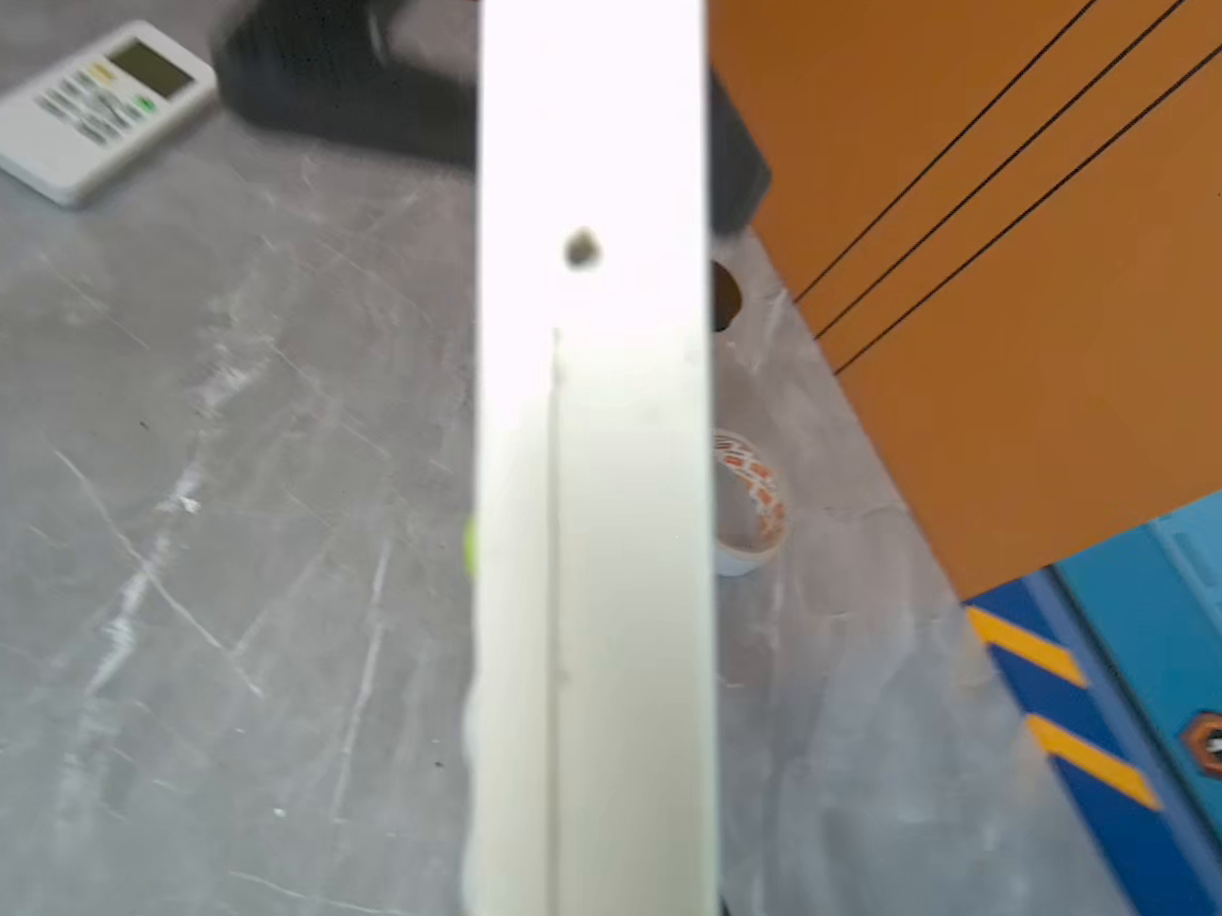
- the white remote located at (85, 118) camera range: 38 centimeters
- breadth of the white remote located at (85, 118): 6 centimeters
